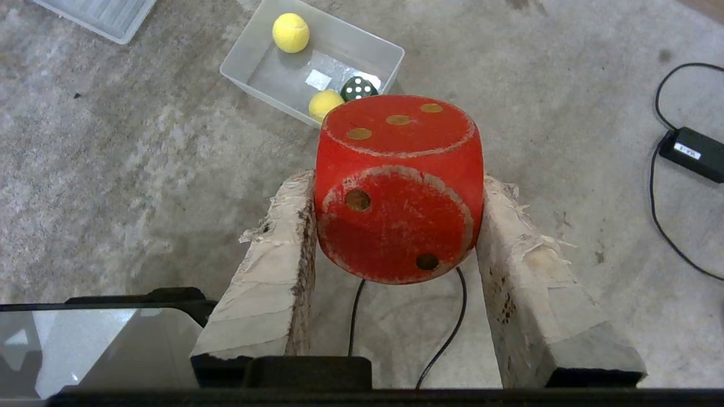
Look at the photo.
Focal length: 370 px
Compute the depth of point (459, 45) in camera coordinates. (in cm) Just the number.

67.0

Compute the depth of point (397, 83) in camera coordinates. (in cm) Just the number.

66.8

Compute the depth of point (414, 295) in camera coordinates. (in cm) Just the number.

60.6

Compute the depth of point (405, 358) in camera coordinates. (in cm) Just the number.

58.9

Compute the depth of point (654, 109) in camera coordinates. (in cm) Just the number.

63.6

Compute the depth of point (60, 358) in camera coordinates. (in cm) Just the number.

37.5

